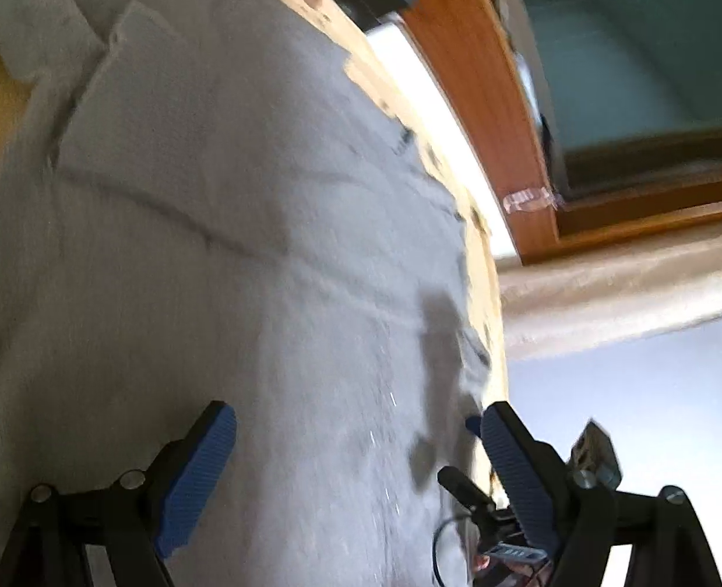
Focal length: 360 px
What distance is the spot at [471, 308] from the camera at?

49.5 cm

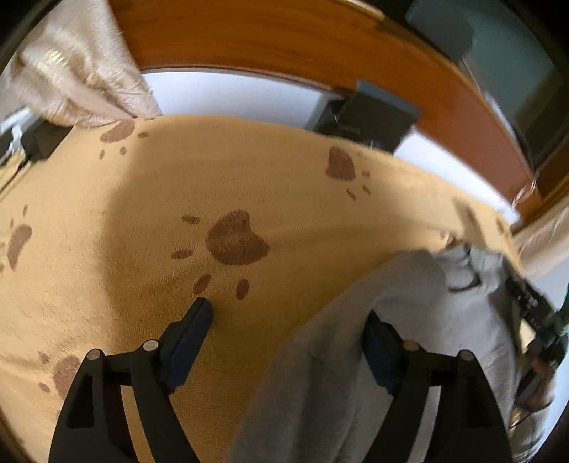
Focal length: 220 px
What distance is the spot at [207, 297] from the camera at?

12.0 cm

